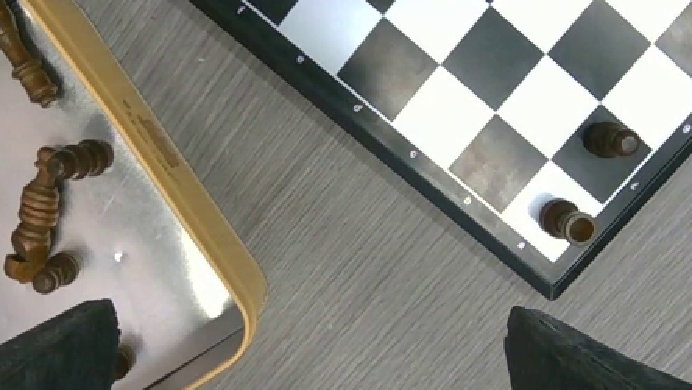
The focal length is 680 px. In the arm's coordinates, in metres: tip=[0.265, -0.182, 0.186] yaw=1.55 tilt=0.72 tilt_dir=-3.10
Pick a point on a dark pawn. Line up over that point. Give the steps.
Dark pawn: pixel (611, 141)
Going straight down, the gripper lands at: (333, 214)
Offset right in the image ≈ 0.117 m
Offset up in the image ≈ 0.035 m
Image right, in the arm's axes = (cos(yaw), sin(yaw)) = (cos(1.55), sin(1.55)) = (0.021, 1.000)
Image up, in the arm's axes = (-sin(yaw), cos(yaw)) = (-1.000, 0.021)
Move = offset right * image right + offset up * image up = 0.117 * (0.021, 1.000) + 0.035 * (-1.000, 0.021) = (-0.033, 0.118) m
Target = tip + move = (0.265, -0.182) + (-0.033, 0.118) = (0.232, -0.064) m
Distance to move = sqrt((-0.033)^2 + 0.118^2) = 0.123 m
Lined up before the move (within 0.02 m)? 0.123 >= 0.02, so no
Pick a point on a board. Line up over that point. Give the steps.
Board: pixel (630, 13)
Going straight down, the gripper lands at: (333, 214)
Offset right in the image ≈ 0.125 m
Offset up in the image ≈ 0.089 m
Image right, in the arm's axes = (cos(yaw), sin(yaw)) = (cos(1.55), sin(1.55)) = (0.021, 1.000)
Image up, in the arm's axes = (-sin(yaw), cos(yaw)) = (-1.000, 0.021)
Move = offset right * image right + offset up * image up = 0.125 * (0.021, 1.000) + 0.089 * (-1.000, 0.021) = (-0.086, 0.127) m
Target = tip + move = (0.265, -0.182) + (-0.086, 0.127) = (0.179, -0.055) m
Distance to move = sqrt((-0.086)^2 + 0.127^2) = 0.153 m
Lined up before the move (within 0.02 m)? 0.153 >= 0.02, so no
